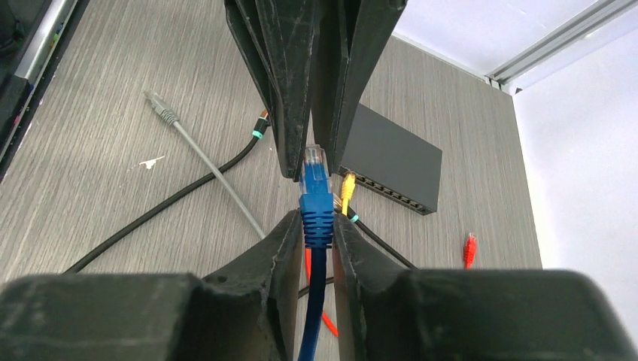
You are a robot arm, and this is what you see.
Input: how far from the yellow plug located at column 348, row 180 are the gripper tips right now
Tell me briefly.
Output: 9.7 in away.
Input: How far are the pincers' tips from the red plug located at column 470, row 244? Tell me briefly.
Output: About 15.3 in straight-line.
